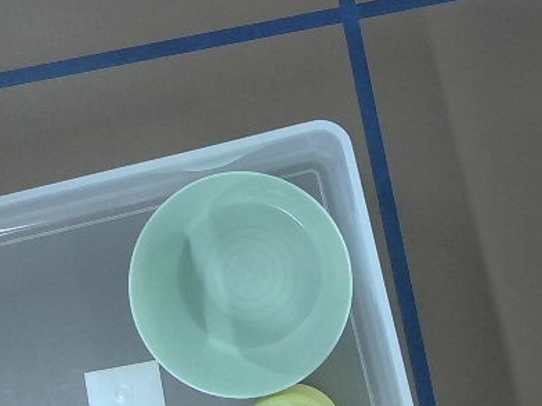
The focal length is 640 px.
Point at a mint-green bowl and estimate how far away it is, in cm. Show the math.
Pixel: (239, 282)
Edges: (240, 173), (240, 397)
Apparent size = 397 - 173 = 224 px
Physical size ≈ 12.3 cm
Depth = focal length * physical size / apparent size = 640 * 12.3 / 224 = 35.1 cm
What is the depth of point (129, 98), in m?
0.394
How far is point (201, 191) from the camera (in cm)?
36.9
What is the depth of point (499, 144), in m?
0.390
